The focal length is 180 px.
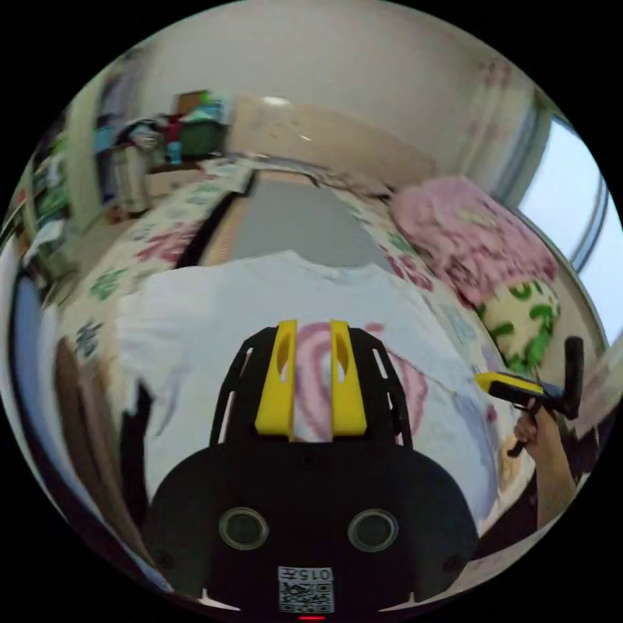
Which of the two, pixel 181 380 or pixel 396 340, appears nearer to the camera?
pixel 181 380

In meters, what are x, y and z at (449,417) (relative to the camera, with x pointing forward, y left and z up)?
(0.283, -0.282, -0.206)

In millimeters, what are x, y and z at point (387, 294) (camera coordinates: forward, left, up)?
(456, -194, 62)

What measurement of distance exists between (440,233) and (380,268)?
492 millimetres

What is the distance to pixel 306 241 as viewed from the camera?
1.697ft

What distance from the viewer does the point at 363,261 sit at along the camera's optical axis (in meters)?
0.532

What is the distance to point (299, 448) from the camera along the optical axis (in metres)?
0.049

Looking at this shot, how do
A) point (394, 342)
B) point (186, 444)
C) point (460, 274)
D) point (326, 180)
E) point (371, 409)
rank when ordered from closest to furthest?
point (371, 409)
point (186, 444)
point (394, 342)
point (460, 274)
point (326, 180)

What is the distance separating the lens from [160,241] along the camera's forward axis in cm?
38.3

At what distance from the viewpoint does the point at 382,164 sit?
143.6cm

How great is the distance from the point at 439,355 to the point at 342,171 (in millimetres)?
1557

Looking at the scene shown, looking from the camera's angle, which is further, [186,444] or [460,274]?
[460,274]

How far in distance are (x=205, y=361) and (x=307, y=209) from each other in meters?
0.714

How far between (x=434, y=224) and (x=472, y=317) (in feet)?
1.586

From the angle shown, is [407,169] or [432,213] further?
[407,169]

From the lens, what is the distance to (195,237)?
0.393m

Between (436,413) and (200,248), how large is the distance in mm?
640

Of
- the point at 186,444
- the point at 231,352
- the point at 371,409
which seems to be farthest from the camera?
the point at 231,352

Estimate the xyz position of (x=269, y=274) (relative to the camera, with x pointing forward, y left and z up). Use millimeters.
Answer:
(383, 97, 95)

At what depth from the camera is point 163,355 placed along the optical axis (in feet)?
0.724

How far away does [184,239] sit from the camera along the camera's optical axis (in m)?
0.380

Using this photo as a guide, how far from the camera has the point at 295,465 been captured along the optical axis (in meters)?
0.044

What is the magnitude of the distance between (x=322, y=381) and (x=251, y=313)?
169 mm
